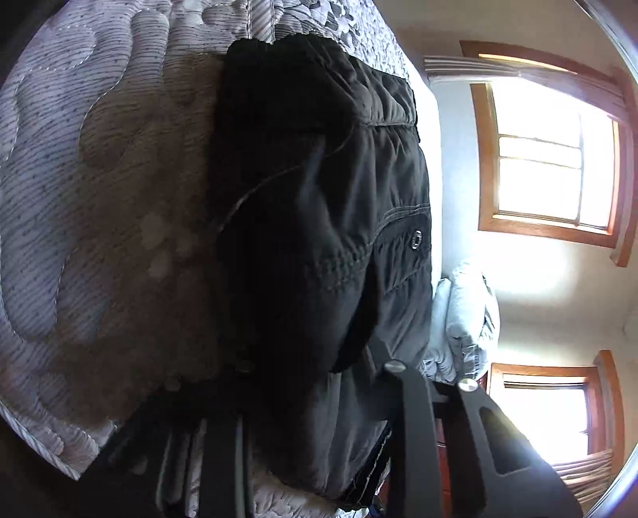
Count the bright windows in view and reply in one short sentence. There are two bright windows.
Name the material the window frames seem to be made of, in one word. Wood
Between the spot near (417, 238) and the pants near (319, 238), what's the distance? 12.8 cm
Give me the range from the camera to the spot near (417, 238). 18.5 cm
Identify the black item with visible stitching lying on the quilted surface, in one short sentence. It is a piece of clothing that looks like a pair of pants.
